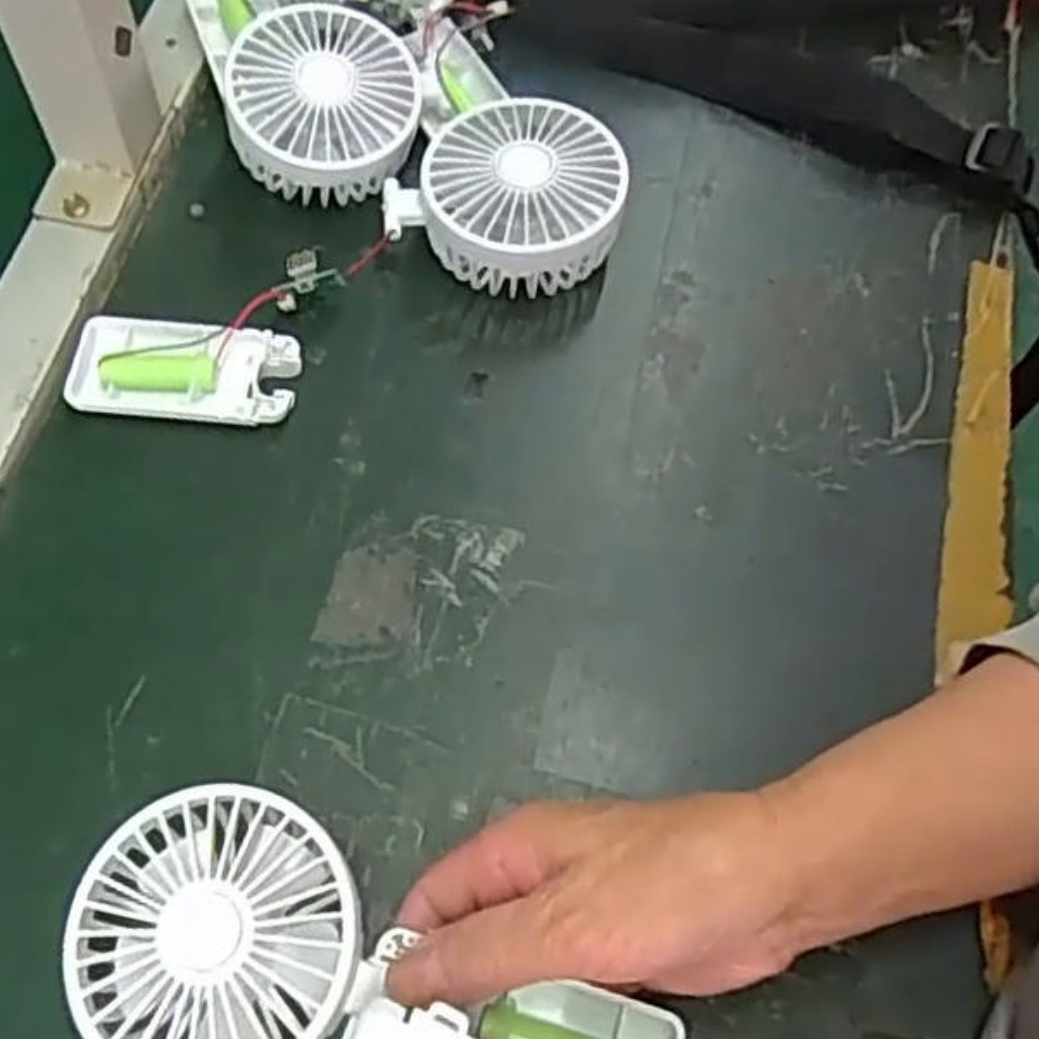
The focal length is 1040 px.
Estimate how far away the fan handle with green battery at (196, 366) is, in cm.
44.8
